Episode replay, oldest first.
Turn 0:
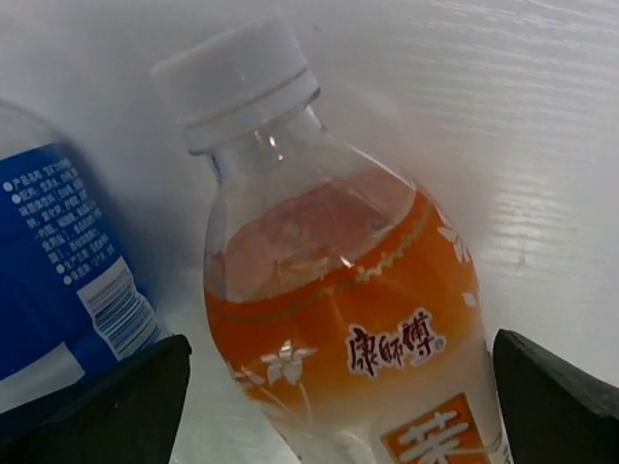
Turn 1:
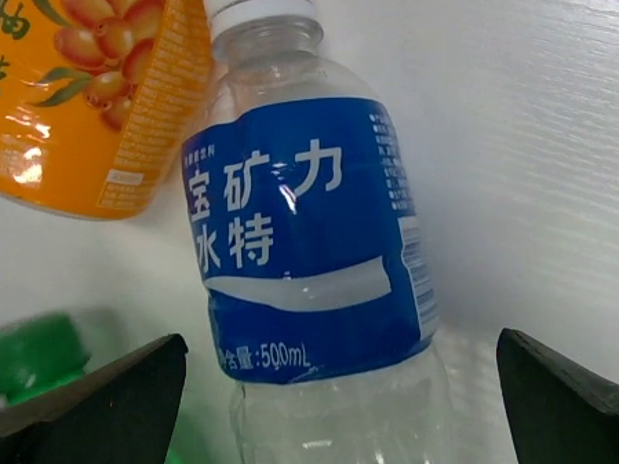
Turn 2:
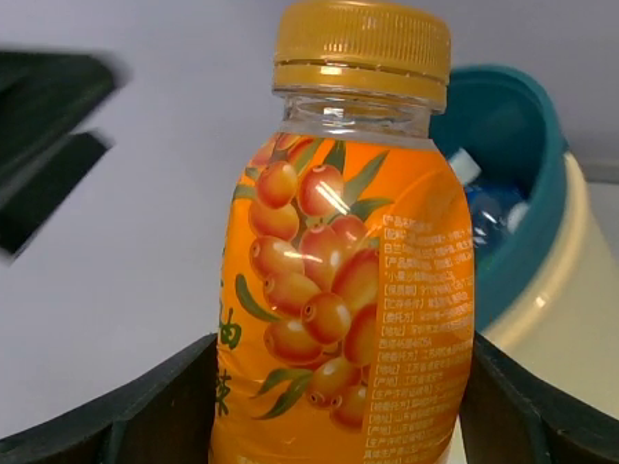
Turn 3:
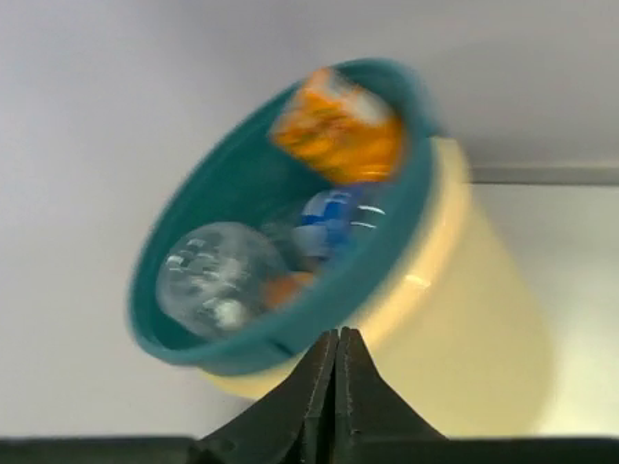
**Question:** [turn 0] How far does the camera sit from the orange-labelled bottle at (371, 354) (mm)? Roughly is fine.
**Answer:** Estimated at 112 mm.

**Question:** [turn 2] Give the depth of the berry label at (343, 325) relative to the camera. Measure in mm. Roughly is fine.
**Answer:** The berry label at (343, 325) sits about 102 mm away.

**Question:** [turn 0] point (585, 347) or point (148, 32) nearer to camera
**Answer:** Point (148, 32) is in front.

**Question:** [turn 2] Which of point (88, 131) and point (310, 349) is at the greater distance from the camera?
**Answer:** It's point (88, 131).

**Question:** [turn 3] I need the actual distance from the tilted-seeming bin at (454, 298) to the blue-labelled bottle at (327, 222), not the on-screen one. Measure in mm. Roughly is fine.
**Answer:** I'd say 105 mm.

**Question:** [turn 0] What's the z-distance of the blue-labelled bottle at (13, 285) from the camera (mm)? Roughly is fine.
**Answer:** 124 mm or so.

